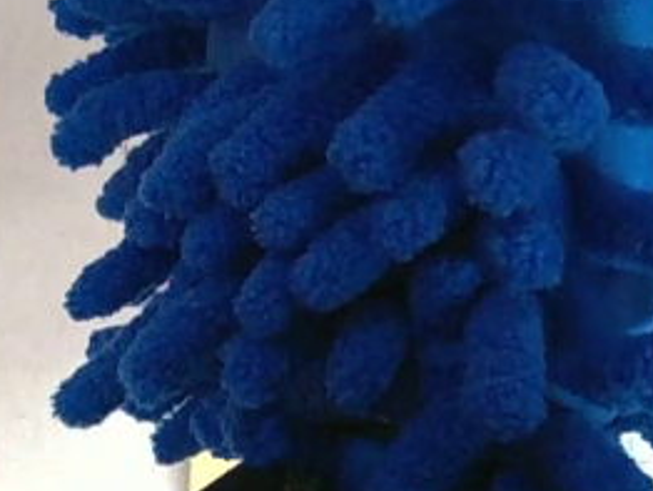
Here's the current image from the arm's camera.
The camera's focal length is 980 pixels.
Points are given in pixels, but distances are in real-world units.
Question: What distance is there between the spot at pixel (x=614, y=402) and the spot at pixel (x=198, y=125)?
Answer: 4.8cm.

Question: In this picture, how far from the camera is the spot at pixel (x=614, y=402)?
Answer: 8.9cm.

Question: what depth is the spot at pixel (x=469, y=282) at
Answer: 8.9cm.

Question: Please report the distance between the lens and the spot at pixel (x=198, y=125).
Answer: 9.9cm.

Question: Work out how far the spot at pixel (x=504, y=195) is from the camera's viewpoint.
Answer: 8.4cm.

Question: Any idea how far the spot at pixel (x=469, y=282) is from the spot at pixel (x=504, y=195)?
Answer: 0.9cm.

